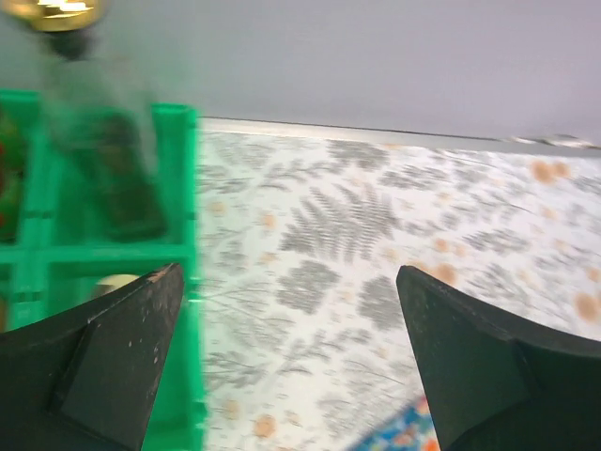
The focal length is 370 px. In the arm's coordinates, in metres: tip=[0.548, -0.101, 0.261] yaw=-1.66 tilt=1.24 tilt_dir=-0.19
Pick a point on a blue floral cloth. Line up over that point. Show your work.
Blue floral cloth: pixel (409, 431)
Going straight down, the gripper lands at: (224, 326)
Offset right in the picture ≈ 0.193 m
Offset up in the picture ≈ -0.101 m
Picture right, in the arm's axes = (cos(yaw), sin(yaw)) = (cos(-1.66), sin(-1.66)) = (-0.089, -0.996)
Picture up, in the arm's axes = (-sin(yaw), cos(yaw)) = (0.996, -0.089)
Move = offset right × picture right + offset up × picture up = 0.193 × (-0.089, -0.996) + (-0.101) × (0.996, -0.089) = (-0.118, -0.183) m
Goal = tip + move = (0.548, -0.101) + (-0.118, -0.183) = (0.430, -0.284) m
Length of the move = √((-0.118)² + (-0.183)²) = 0.218 m
Lined up before moving (within 0.02 m)? 0.218 ≥ 0.02, so no
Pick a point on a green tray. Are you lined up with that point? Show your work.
Green tray: pixel (61, 254)
Going straight down, the gripper lands at: (224, 326)
Offset right in the picture ≈ -0.133 m
Offset up in the picture ≈ 0.041 m
Picture right, in the arm's axes = (cos(yaw), sin(yaw)) = (cos(-1.66), sin(-1.66)) = (-0.089, -0.996)
Picture up, in the arm's axes = (-sin(yaw), cos(yaw)) = (0.996, -0.089)
Move = offset right × picture right + offset up × picture up = -0.133 × (-0.089, -0.996) + 0.041 × (0.996, -0.089) = (0.053, 0.129) m
Goal = tip + move = (0.548, -0.101) + (0.053, 0.129) = (0.601, 0.028) m
Length of the move = √(0.053² + 0.129²) = 0.139 m
Lined up (within 0.02 m)? 0.139 ≥ 0.02, so no
